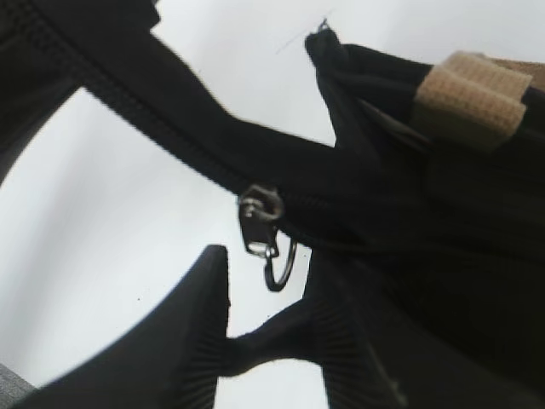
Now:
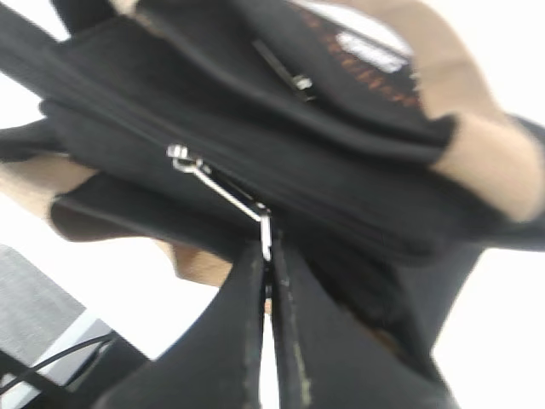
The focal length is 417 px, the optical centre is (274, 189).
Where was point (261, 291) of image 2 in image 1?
on the gripper
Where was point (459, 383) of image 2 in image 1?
out of view
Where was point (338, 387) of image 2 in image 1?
on the gripper
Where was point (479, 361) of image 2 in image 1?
out of view
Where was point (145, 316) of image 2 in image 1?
out of view
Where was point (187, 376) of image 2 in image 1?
on the gripper
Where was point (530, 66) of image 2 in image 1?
out of view
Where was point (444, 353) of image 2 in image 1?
out of view
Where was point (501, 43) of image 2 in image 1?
out of view
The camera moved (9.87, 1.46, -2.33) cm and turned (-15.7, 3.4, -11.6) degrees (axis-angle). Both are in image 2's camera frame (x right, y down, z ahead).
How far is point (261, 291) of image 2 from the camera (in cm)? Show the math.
Same point in image 1: it moves with the camera, so can't triangulate
Estimated depth ≈ 9.5 cm
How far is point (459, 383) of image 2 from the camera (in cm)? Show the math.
Same point in image 1: out of view, so can't triangulate
Estimated depth ≈ 30.4 cm
